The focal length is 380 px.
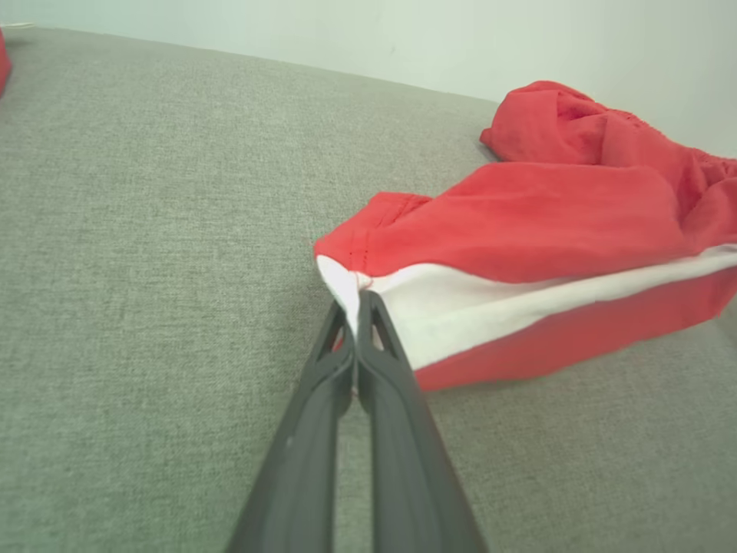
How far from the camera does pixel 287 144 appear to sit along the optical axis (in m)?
0.243

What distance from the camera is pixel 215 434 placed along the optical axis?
125mm

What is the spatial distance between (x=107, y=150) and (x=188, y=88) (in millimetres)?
100

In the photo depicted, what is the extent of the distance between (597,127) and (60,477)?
1.153ft

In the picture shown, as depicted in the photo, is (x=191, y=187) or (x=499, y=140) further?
(x=499, y=140)

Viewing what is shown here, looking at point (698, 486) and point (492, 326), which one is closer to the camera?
point (492, 326)

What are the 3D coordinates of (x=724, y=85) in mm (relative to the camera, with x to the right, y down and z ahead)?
(740, -398, 782)

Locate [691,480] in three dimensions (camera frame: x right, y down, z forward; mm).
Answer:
(157, 99, 175)

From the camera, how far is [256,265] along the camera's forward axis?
0.562 feet

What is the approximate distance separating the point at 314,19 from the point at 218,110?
366 millimetres

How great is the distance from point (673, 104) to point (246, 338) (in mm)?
1004

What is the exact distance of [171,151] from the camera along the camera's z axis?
20.7 cm

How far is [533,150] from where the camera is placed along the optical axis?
0.927 ft

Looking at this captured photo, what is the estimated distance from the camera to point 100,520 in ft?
0.335

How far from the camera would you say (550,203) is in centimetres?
17.4

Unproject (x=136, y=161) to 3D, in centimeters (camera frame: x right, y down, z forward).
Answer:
(-12.4, -6.2, 19.4)

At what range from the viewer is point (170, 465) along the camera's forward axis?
116 mm

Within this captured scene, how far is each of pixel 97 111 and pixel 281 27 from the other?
0.390 m

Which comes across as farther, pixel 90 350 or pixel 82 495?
pixel 90 350

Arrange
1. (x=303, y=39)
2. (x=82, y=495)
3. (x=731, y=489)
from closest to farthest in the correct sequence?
(x=82, y=495) < (x=731, y=489) < (x=303, y=39)

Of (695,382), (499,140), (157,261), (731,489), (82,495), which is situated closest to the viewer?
(82,495)

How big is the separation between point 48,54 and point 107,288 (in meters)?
0.243

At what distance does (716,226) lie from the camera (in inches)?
7.71
